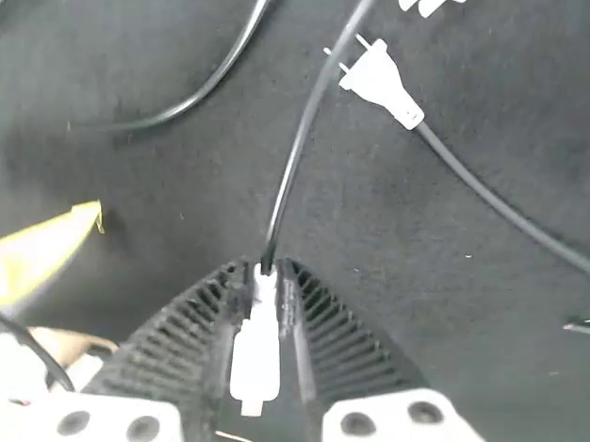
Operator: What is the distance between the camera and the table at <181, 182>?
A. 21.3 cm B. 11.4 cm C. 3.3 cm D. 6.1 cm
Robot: A.
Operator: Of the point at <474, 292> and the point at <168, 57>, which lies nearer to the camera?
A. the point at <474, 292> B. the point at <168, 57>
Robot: B.
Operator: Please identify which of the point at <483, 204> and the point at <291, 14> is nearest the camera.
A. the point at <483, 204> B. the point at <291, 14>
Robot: B.
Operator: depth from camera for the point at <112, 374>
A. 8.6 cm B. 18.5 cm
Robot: A.
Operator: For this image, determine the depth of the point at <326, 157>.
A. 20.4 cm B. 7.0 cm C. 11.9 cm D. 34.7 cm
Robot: A.
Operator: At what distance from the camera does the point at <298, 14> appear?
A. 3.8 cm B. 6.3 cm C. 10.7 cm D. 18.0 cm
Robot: D.
